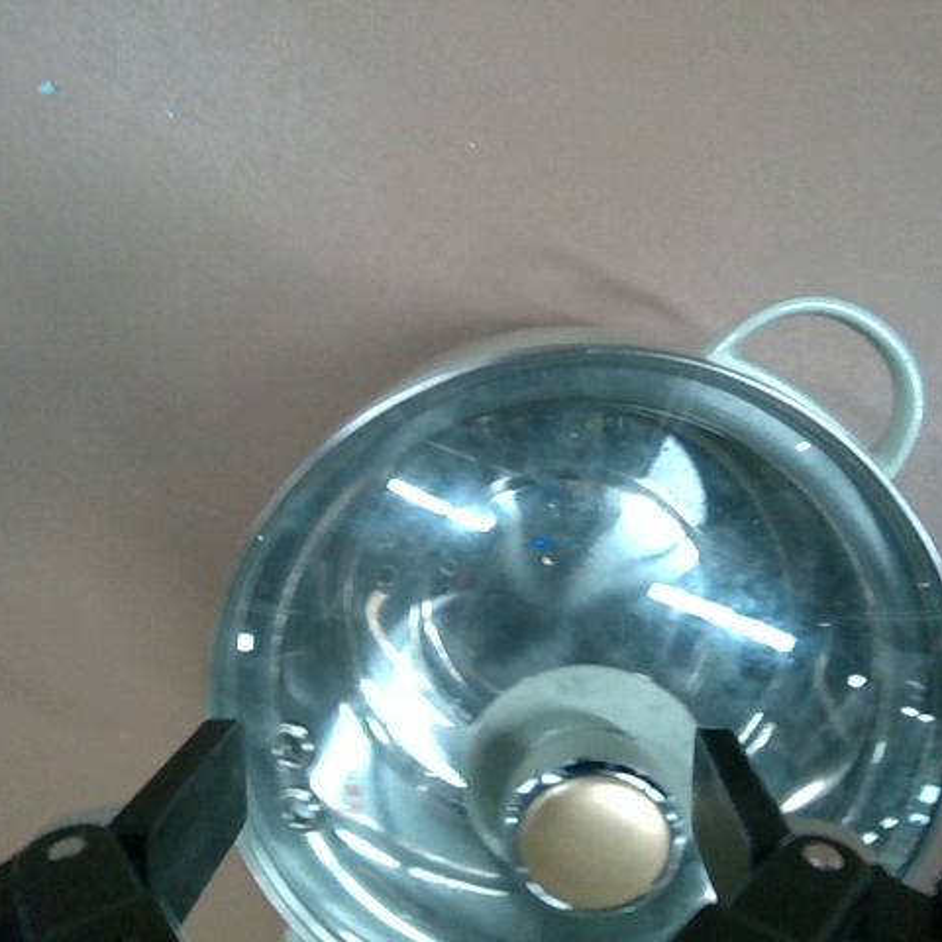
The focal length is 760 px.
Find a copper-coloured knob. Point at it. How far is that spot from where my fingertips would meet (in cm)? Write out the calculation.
Where the fingertips would meet: at (470, 767), depth: about 16.4 cm
Copper-coloured knob: at (595, 840), depth: about 18.6 cm
Ahead = object depth - fingertip depth = 18.6 - 16.4 = 2.2 cm
Right of the fingertips: about 2.9 cm
Down from the fingertips: about 2.7 cm
Straight-line distance = sqrt(ahead^2 + right^2 + down^2) = sqrt(2.2^2 + 2.9^2 + 2.7^2) = 4.5 cm
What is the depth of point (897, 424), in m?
0.241
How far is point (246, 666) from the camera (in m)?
0.240
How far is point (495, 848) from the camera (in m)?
0.199
